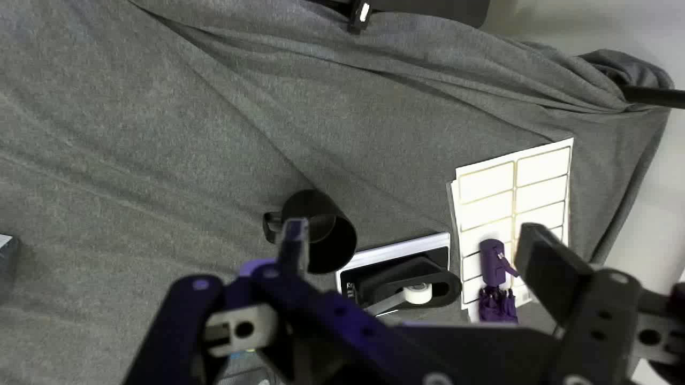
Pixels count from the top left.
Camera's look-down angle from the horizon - 64°
